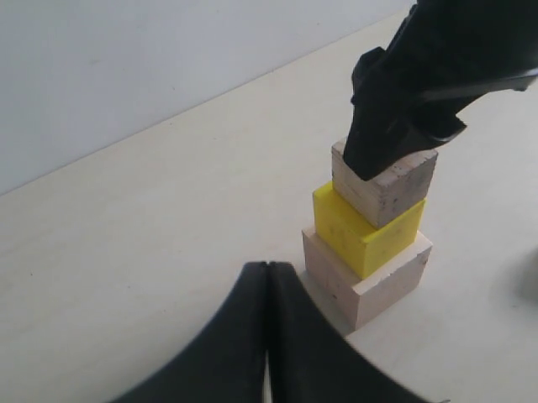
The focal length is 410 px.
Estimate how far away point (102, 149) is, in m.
0.582
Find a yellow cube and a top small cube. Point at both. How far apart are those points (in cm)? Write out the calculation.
Yellow cube: pixel (365, 247), depth ≈ 29.5 cm
Top small cube: pixel (382, 197), depth ≈ 25.8 cm
Offset across the image ≈ 3.7 cm
Depth offset = 29.5 − 25.8 = 3.7 cm
Total distance = √(offset across the image² + depth offset²) = √(3.7² + 3.7²) = 5.2 cm
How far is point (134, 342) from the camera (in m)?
0.403
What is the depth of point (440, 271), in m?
0.414
